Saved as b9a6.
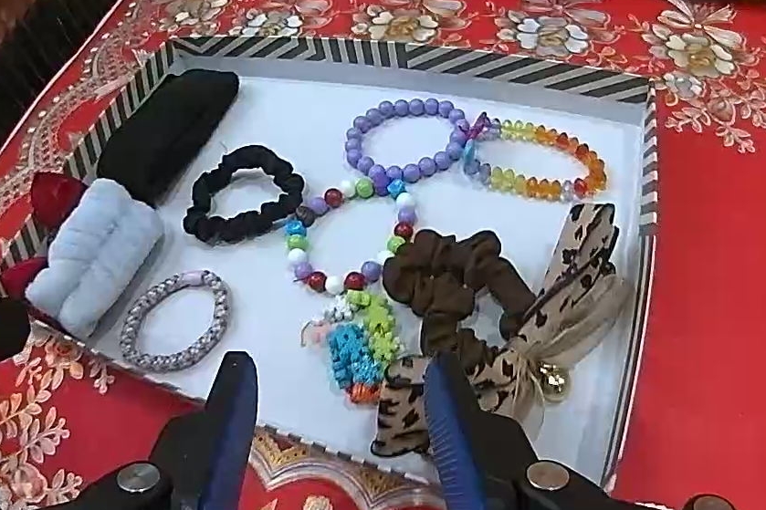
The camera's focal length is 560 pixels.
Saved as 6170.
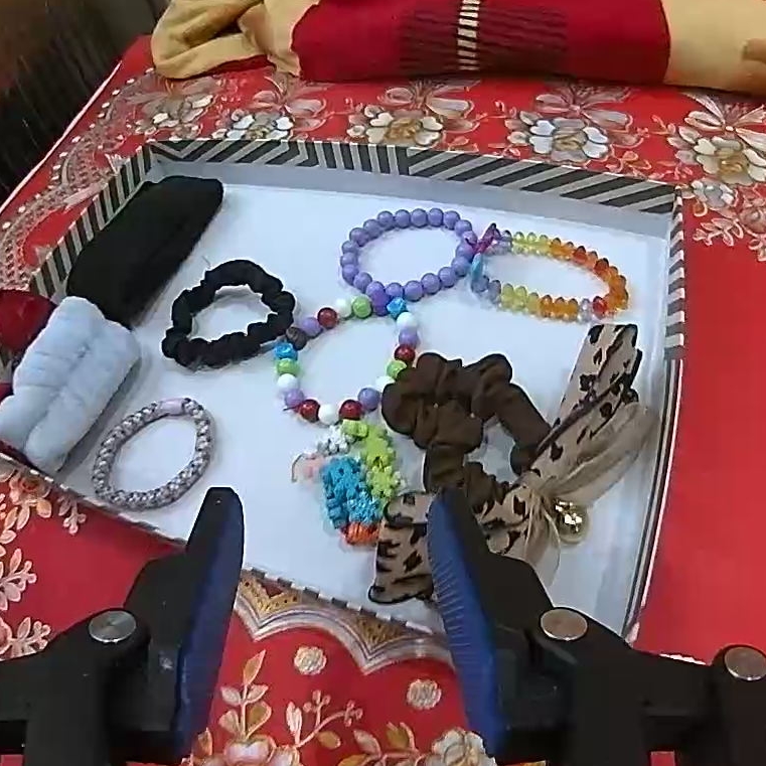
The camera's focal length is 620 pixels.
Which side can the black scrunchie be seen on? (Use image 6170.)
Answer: Left
